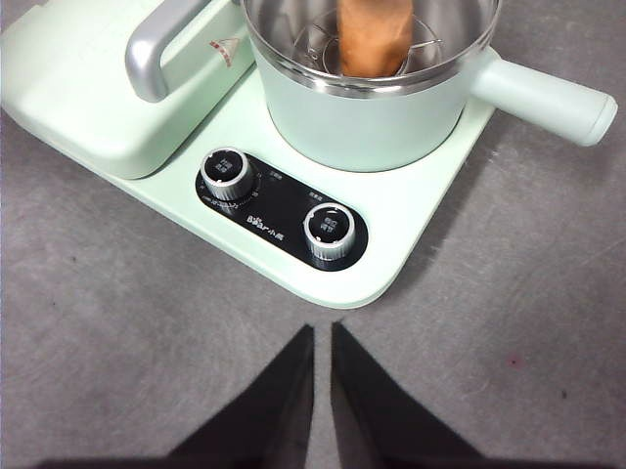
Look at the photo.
Does the knob at 329,224 fit in 2 cm of space side to side? Answer yes or no.
=> no
What depth would a depth sensor at the camera report for the knob at 329,224?
=> It's about 28.2 cm away.
